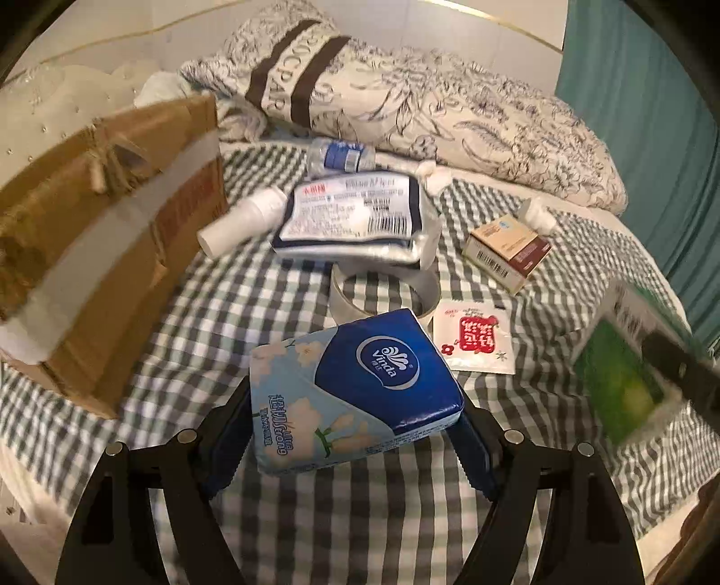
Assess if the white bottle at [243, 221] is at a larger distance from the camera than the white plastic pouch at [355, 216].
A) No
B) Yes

B

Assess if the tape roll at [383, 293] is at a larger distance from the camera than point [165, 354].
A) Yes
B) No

A

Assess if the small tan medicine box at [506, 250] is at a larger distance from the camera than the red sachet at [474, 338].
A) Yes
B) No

A

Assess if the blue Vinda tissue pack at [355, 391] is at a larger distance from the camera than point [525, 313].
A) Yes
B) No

B

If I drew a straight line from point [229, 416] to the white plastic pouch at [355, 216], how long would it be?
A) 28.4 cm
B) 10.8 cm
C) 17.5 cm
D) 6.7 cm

C

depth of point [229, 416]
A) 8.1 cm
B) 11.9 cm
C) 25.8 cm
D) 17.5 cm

A

